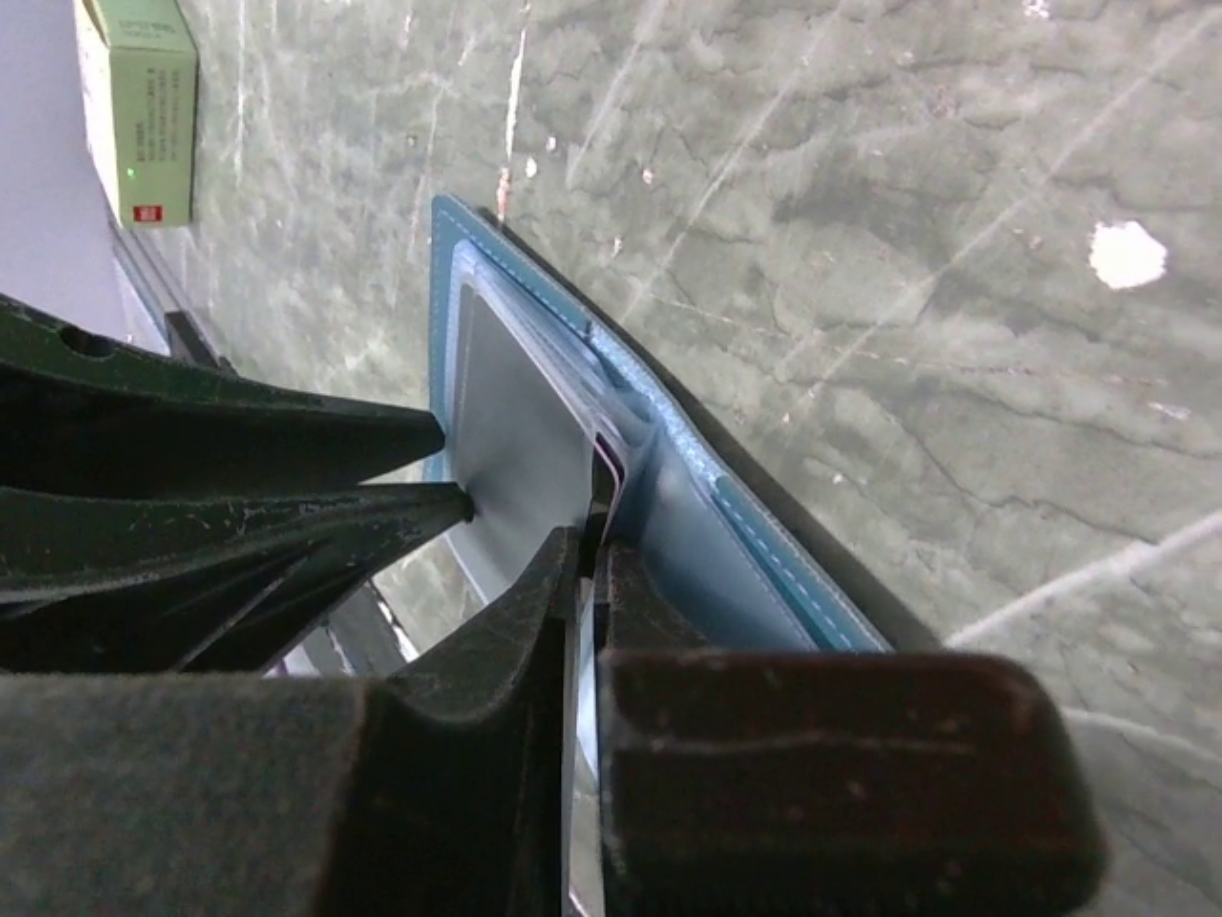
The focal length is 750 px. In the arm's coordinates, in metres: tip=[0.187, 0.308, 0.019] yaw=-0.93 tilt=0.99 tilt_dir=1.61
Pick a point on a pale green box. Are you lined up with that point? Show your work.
Pale green box: pixel (134, 42)
Going straight down, the gripper lands at: (647, 523)
Error right in the image ≈ -0.282 m
Error up in the image ≈ 0.109 m
Image right, in the arm's axes = (cos(yaw), sin(yaw)) = (cos(-0.93), sin(-0.93)) = (0.598, -0.802)
Image up, in the arm's axes = (-sin(yaw), cos(yaw)) = (0.802, 0.598)
Move = error right × image right + error up × image up = -0.282 × (0.598, -0.802) + 0.109 × (0.802, 0.598) = (-0.081, 0.291) m
New position = tip + move = (0.187, 0.308) + (-0.081, 0.291) = (0.106, 0.599) m
Length of the move = √((-0.081)² + 0.291²) = 0.302 m
Lined up (within 0.02 m)? 0.302 ≥ 0.02, so no
